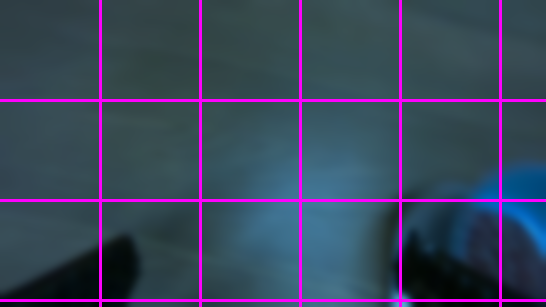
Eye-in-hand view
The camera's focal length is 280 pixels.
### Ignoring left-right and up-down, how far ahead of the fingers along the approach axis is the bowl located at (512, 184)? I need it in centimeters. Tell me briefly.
13.8 cm or so.

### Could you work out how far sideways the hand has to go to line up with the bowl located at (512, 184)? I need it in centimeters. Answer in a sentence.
It's 21.4 cm right.

